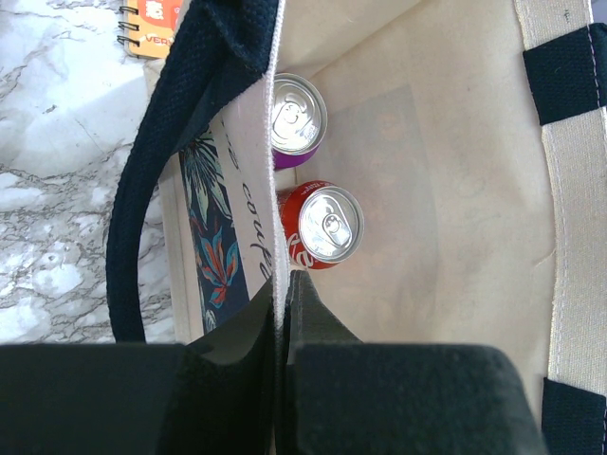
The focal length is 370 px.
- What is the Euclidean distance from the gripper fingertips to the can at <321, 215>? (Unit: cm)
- 11.4 cm in a straight line.
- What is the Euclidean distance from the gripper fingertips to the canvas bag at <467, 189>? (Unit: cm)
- 15.1 cm in a straight line.
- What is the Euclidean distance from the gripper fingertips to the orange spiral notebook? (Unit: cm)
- 27.1 cm in a straight line.
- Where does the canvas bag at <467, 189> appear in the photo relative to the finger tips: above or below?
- In the photo, the canvas bag at <467, 189> is above the finger tips.
